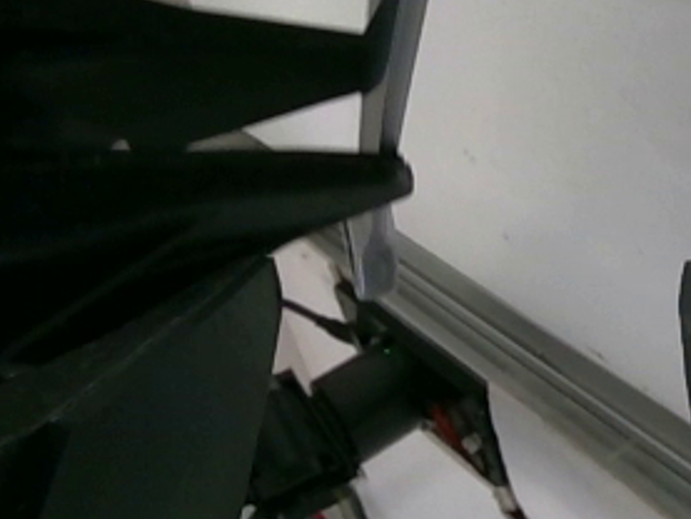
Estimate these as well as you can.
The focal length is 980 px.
Need to know the nearer one: point 497,26 or point 425,28.
point 497,26
Need to know the nearer one: point 228,123 or point 290,462.
point 228,123
Need to know the nearer one: point 303,298 or point 233,470.
point 233,470
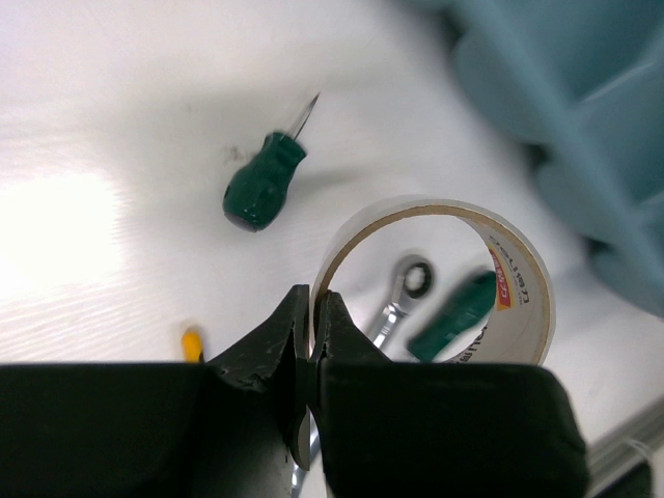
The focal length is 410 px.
Need to know the nearer one: point 527,379 or point 527,137.
point 527,379
Need to know the nearer one: point 275,220 or point 82,127.
point 82,127
Need to know the nearer one: point 83,130 or point 529,342.
point 529,342
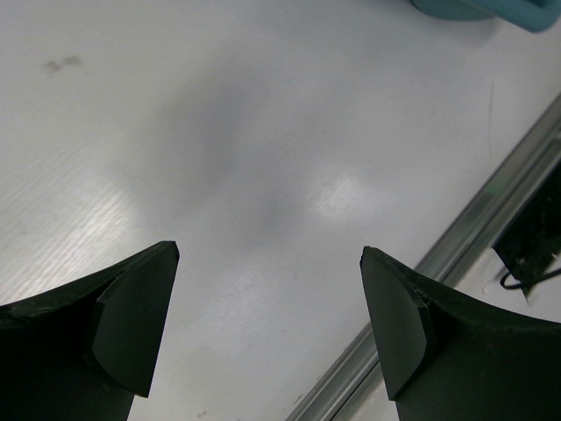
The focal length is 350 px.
Need to know the nearer one: point 393,320 or point 226,28.
point 393,320
